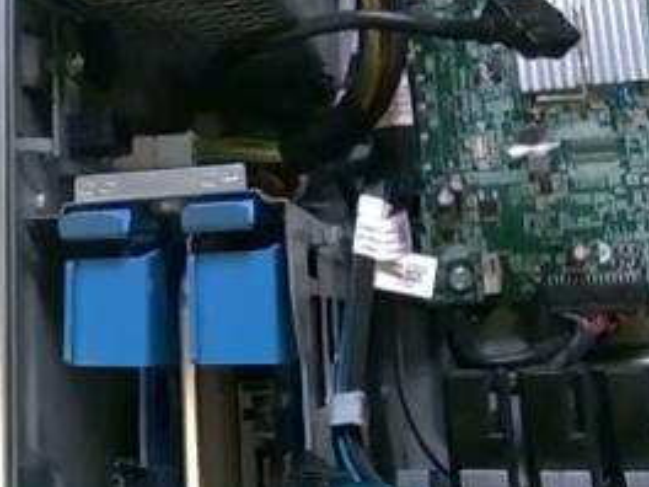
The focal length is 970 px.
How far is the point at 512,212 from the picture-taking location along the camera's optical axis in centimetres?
36.2

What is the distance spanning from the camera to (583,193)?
1.177 feet

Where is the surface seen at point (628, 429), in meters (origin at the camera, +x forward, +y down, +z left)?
(0.280, 0.048, -0.078)

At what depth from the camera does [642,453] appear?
27.9cm

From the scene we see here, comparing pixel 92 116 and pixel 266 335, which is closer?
pixel 266 335

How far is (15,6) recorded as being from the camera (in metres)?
0.242

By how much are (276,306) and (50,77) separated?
0.307ft

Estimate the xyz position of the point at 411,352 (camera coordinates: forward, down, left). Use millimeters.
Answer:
(372, 39, -30)

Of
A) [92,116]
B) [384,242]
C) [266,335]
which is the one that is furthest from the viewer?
[384,242]

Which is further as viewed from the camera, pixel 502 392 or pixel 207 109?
pixel 207 109

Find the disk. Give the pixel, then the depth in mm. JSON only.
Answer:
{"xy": [207, 485], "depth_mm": 236}

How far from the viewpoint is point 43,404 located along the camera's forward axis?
0.252 metres

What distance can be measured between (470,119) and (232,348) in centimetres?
16.8

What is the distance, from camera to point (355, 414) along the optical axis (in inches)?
11.09

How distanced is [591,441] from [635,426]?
12 mm

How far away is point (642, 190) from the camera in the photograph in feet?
1.168

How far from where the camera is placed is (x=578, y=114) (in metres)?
0.361

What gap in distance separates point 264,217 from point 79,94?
0.071 m
